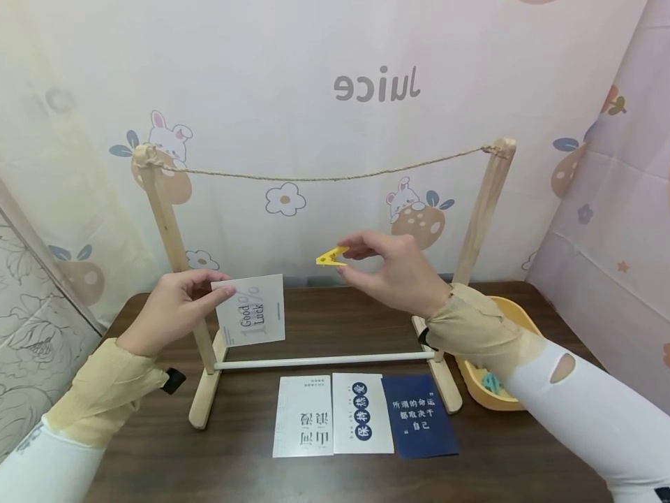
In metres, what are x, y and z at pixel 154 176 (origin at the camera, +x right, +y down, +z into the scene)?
(-0.202, -0.093, 0.362)

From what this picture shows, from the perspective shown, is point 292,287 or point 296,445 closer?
point 296,445

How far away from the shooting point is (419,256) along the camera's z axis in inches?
13.73

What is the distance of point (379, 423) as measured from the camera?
532mm

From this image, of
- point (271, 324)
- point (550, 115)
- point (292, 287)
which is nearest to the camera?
point (271, 324)

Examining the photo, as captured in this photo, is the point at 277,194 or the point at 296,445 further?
the point at 277,194

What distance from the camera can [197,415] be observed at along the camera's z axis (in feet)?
1.735

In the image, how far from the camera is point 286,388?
1.923ft

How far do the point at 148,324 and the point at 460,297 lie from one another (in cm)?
33.8

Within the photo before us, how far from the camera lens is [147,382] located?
0.352m

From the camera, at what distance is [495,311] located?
0.326 meters

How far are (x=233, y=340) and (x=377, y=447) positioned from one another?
288 mm

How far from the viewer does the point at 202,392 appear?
0.565 metres

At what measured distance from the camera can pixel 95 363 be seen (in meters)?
0.336

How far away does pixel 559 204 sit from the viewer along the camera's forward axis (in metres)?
0.676

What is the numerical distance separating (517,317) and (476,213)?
33.8 centimetres

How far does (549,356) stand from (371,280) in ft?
0.610

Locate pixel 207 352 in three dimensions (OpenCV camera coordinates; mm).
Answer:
(-224, 197, 567)

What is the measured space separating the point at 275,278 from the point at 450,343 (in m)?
0.238

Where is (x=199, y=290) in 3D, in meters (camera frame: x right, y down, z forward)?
(-0.186, 0.060, 0.443)

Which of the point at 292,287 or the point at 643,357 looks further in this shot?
the point at 292,287

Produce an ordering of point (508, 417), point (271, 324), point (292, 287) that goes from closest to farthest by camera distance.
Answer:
point (271, 324), point (508, 417), point (292, 287)

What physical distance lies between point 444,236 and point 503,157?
1.405ft
